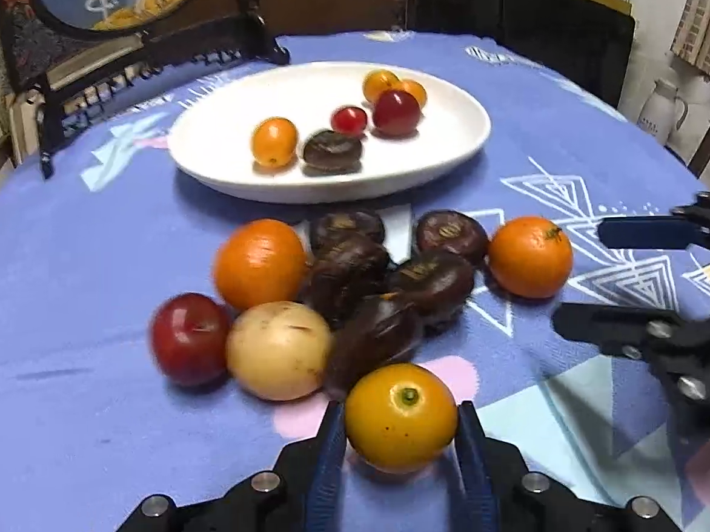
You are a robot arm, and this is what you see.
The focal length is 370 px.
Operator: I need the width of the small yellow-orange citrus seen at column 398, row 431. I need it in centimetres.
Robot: 3.3
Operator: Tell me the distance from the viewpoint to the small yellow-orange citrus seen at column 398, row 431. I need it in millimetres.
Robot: 100
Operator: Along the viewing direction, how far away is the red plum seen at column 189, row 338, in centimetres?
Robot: 12.7
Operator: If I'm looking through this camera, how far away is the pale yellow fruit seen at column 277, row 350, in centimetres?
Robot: 12.9
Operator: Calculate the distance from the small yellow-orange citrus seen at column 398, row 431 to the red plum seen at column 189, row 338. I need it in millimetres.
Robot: 88
